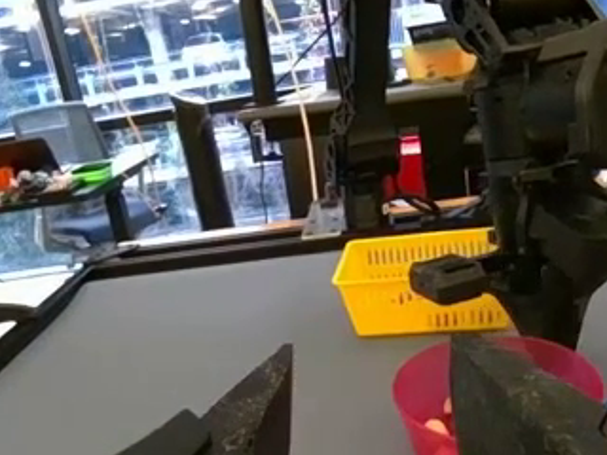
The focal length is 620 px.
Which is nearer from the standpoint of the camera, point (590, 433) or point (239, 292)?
point (590, 433)

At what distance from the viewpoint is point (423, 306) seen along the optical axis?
51.4cm

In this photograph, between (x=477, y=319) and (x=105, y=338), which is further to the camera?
(x=105, y=338)

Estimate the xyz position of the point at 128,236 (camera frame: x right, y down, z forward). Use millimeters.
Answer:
(-728, 39, 2548)

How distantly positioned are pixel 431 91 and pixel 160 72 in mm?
2717

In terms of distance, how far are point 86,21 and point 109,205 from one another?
1.54m

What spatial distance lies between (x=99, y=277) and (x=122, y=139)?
295.6 centimetres

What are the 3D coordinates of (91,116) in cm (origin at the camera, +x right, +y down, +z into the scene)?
(-117.2, -61.0, 343.0)

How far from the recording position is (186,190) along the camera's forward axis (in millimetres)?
3406

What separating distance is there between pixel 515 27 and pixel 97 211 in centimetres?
303.0

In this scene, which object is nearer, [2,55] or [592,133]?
[592,133]

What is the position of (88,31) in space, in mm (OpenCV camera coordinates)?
(-1206, -1094, 3486)

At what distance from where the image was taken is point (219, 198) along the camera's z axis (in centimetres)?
257.2

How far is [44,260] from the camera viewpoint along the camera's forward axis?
11.637 ft

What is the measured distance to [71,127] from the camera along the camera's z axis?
11.162ft

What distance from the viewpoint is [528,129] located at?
369 millimetres

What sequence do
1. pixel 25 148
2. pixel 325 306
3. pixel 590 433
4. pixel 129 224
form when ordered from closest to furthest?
1. pixel 590 433
2. pixel 325 306
3. pixel 25 148
4. pixel 129 224

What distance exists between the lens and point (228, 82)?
11.635 ft

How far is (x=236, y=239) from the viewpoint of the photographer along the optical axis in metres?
0.86

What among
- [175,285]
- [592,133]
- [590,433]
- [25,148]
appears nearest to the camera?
[590,433]

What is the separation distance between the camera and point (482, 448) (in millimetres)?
88

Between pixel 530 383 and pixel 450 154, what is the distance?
43.33 inches

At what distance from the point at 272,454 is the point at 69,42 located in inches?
150.01
